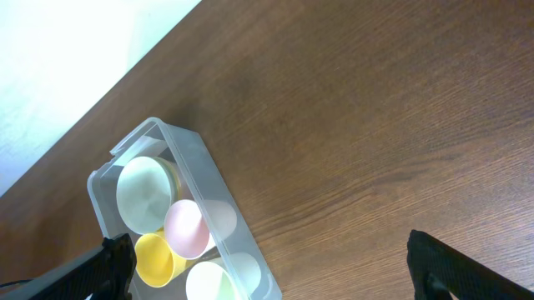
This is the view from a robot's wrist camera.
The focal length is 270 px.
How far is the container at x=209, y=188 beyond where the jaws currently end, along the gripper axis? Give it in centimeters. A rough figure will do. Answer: 25 cm more.
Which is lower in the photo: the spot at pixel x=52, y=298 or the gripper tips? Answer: The spot at pixel x=52, y=298 is lower in the photo.
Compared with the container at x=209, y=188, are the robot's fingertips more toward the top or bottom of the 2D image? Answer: The robot's fingertips are closer to the bottom edge than the container at x=209, y=188.
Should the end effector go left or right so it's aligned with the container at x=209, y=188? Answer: Left, that's it.
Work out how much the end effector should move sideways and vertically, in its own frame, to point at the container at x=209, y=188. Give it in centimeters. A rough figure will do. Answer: Move 8 cm to the left and 14 cm down.
